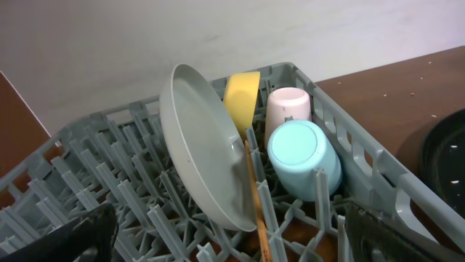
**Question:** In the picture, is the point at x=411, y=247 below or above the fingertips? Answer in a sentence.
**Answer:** In the picture, the point at x=411, y=247 is below the fingertips.

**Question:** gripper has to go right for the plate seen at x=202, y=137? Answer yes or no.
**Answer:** no

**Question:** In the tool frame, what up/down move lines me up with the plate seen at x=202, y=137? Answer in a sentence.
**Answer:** The up/down offset of the plate seen at x=202, y=137 from the tool axis, in the tool frame, is 5.9 cm down.

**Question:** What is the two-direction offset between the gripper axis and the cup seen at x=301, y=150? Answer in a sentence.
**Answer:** The in-plane displacement from the gripper axis to the cup seen at x=301, y=150 amounts to 6.5 cm to the right and 4.2 cm down.

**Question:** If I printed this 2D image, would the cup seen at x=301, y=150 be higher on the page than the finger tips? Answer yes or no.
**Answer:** Yes.

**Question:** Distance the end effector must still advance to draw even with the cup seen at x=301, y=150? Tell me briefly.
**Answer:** Roughly 12.2 cm ahead of the tips.

